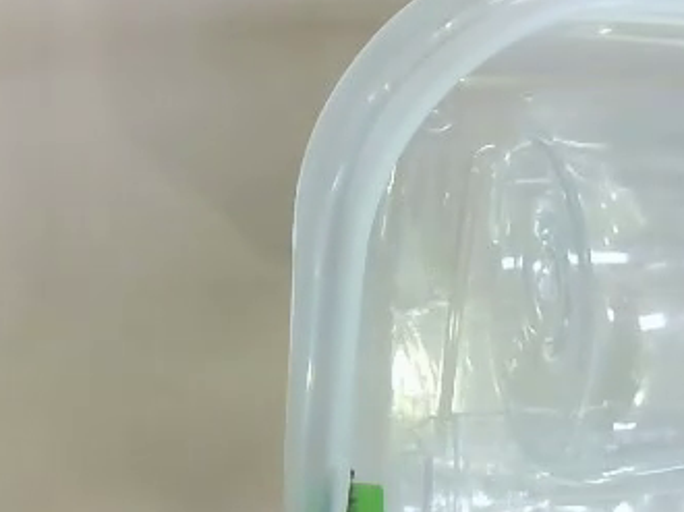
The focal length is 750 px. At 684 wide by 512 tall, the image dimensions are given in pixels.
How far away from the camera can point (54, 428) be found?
1.050 feet

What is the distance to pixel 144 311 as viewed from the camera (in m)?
0.308

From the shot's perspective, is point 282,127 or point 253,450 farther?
point 253,450

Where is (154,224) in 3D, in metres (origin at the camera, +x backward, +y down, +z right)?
(-0.298, -0.013, -0.076)

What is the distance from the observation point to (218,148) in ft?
0.957

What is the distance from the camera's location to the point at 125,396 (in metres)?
0.319

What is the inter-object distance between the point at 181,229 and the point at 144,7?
90 millimetres

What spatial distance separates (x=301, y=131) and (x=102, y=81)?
8.1 cm

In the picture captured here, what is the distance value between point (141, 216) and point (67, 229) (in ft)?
0.105

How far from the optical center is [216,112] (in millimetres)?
288

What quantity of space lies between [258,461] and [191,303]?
0.270 ft

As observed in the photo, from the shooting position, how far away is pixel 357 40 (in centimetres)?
28.5

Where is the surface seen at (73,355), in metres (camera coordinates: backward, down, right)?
(-0.311, 0.042, -0.117)

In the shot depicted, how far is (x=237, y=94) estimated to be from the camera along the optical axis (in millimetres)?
287

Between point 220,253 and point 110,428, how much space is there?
0.097 meters

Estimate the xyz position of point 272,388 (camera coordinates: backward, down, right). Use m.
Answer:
(-0.323, 0.058, -0.030)

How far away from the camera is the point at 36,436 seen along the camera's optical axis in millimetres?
320

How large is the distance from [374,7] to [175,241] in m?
0.123

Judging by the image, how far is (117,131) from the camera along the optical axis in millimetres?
286
